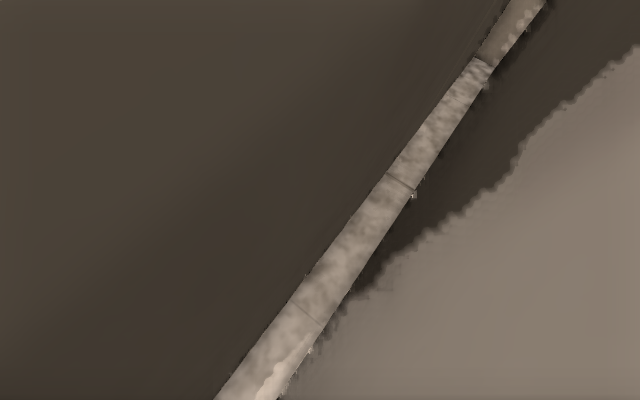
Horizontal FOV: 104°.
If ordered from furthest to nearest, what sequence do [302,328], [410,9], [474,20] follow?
[302,328], [474,20], [410,9]

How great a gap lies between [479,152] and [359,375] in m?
0.244

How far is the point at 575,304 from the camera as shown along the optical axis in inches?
2.40

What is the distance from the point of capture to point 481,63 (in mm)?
1044

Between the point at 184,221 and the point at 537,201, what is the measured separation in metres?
0.138

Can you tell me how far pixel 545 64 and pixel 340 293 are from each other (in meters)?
0.526

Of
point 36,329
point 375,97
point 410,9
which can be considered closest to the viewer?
point 36,329

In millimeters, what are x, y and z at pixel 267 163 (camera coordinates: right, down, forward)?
(-22, -16, 108)

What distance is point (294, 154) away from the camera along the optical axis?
125mm

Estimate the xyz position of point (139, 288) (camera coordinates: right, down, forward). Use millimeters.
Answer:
(-61, 30, 85)

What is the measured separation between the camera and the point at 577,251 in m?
0.070

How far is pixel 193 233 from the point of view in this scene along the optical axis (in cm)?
9.2

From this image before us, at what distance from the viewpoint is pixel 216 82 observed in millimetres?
61

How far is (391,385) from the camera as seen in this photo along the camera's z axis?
11.7 cm

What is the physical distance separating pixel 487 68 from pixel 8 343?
4.462 ft

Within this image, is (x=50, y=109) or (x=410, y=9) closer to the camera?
(x=50, y=109)

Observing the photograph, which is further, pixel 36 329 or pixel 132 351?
pixel 132 351

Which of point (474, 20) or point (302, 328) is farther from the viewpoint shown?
point (302, 328)

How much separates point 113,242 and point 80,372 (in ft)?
0.193

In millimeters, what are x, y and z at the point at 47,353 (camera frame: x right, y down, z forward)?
(-73, 41, 68)

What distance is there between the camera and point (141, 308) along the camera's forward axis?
3.66 inches

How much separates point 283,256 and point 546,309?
207mm

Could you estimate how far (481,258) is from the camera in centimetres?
11.7
